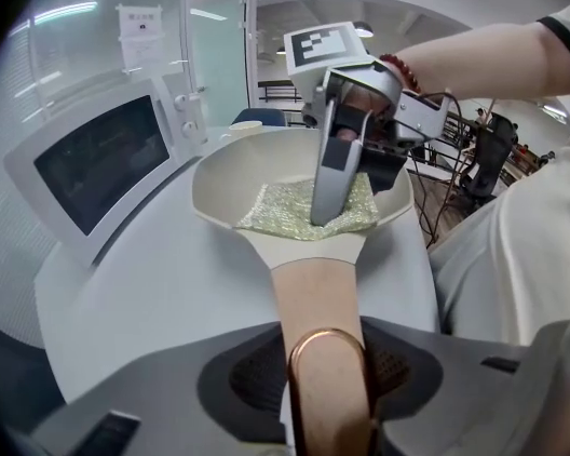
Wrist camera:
how about the surface at (263, 165), is it farther than 70 cm from the camera -> no
Of the two, the surface at (216, 186) and the surface at (180, 306), which one is farther back? -> The surface at (216, 186) is the more distant one.
Guess how far the surface at (277, 150) is from the lens. I need it in cm. No need to be exact. -> Its depth is about 31 cm.
How far away from the viewer does the surface at (365, 218) sit? I need it in cm. No need to be exact. -> 12 cm.
Give the depth of the surface at (333, 144) relative to the camera. I need it in cm. No need to be exact. -> The depth is 11 cm.
Compute the depth of the surface at (350, 171) in camera coordinates. I need it in cm. No need to be exact. -> Depth: 11 cm.
